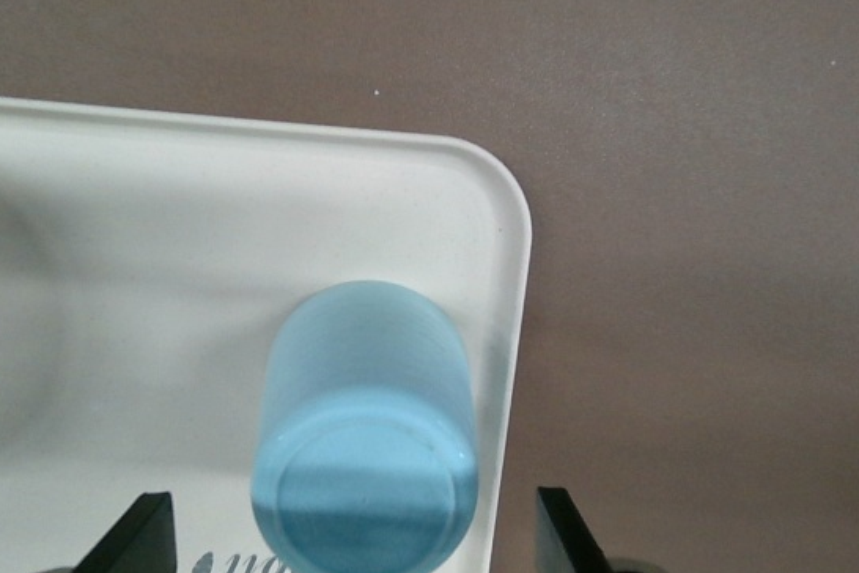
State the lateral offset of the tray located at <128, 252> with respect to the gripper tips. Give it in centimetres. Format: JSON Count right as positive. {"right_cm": -8.5}
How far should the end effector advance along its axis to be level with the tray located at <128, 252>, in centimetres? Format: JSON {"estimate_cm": 5.6}
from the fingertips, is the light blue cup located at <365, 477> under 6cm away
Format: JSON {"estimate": true}
